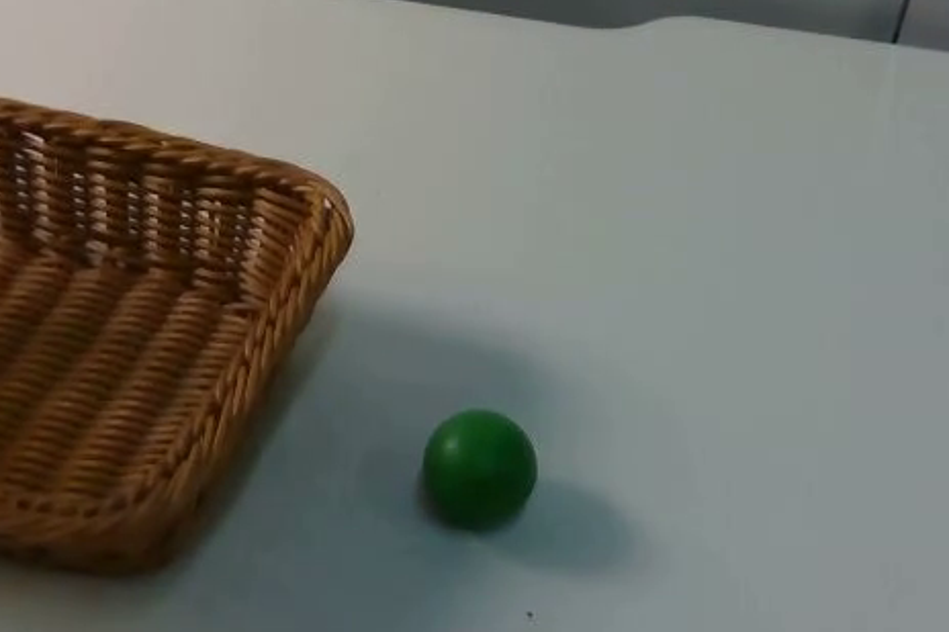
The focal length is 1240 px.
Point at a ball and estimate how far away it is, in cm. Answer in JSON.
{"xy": [479, 465], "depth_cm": 47.2}
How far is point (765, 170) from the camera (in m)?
0.664
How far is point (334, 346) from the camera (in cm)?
56.0
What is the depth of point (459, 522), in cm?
49.1
